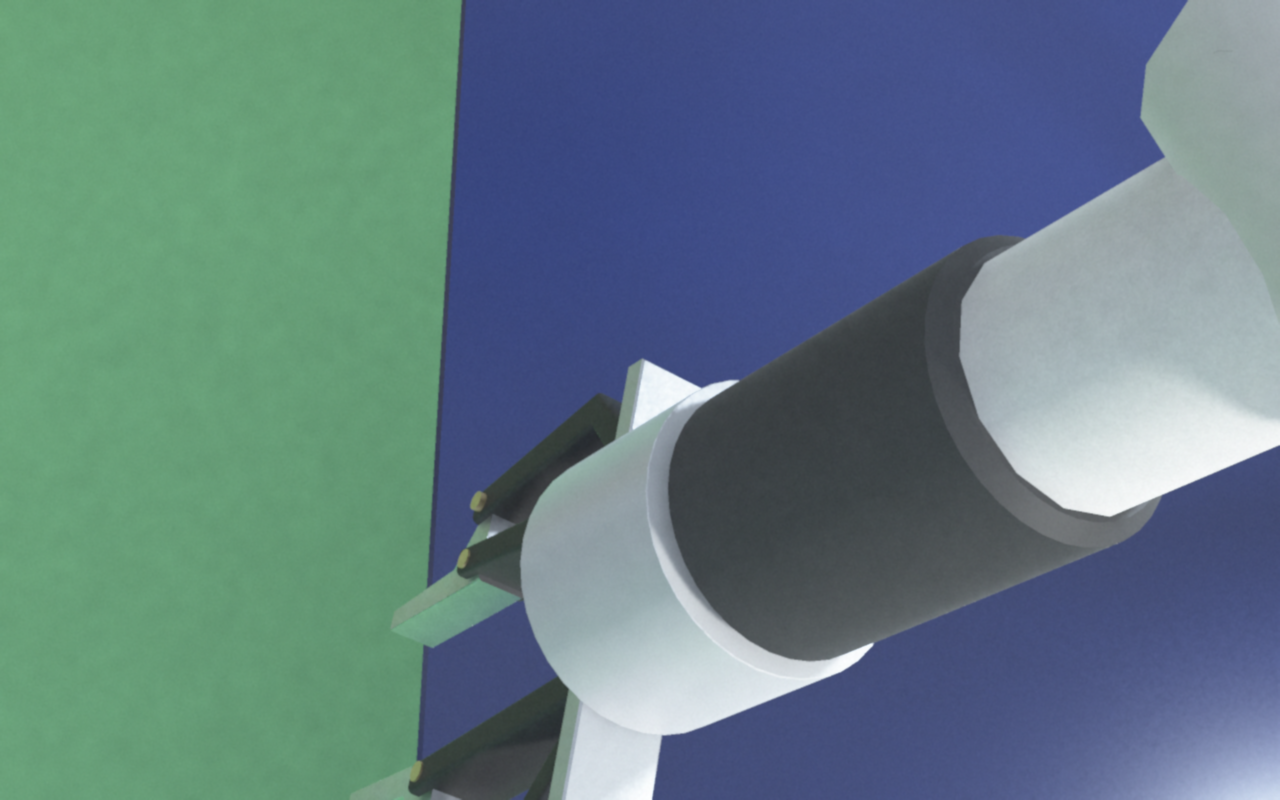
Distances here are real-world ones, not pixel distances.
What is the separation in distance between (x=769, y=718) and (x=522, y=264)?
0.194 meters

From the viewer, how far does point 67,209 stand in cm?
149.7

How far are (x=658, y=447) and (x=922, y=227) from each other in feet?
1.365

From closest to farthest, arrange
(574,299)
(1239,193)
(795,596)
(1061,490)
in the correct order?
1. (1239,193)
2. (1061,490)
3. (795,596)
4. (574,299)

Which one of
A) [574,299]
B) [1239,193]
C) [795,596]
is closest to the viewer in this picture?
[1239,193]

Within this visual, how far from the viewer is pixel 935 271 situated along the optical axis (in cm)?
31.2

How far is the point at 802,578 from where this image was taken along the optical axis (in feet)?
1.090

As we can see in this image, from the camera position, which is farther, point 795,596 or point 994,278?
point 795,596

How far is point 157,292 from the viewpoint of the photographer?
146.4cm

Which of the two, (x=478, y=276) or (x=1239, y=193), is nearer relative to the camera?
(x=1239, y=193)

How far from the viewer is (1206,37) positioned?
257 mm

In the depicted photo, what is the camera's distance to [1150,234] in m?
0.275

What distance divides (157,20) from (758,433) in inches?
53.24

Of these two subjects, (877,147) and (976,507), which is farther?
(877,147)

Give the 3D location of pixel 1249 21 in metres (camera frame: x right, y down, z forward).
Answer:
(0.076, -0.047, 0.253)

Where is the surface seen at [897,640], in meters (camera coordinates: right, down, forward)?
(0.085, 0.079, 0.671)

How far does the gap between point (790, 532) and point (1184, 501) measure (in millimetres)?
408

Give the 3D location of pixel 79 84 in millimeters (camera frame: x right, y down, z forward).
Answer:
(-429, -242, 1556)

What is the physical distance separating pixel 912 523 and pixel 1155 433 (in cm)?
4.4

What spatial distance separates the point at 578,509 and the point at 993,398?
10.1 centimetres

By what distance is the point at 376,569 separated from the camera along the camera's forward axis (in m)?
1.361

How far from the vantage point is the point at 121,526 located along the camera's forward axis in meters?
1.369

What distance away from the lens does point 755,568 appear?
1.107 ft
